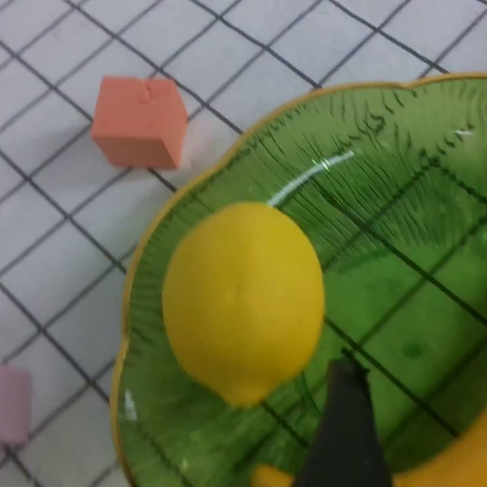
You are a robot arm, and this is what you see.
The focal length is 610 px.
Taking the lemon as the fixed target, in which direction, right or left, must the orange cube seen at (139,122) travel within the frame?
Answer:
Right
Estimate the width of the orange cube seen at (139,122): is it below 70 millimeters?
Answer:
Yes
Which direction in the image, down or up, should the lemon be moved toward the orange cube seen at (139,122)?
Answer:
Up
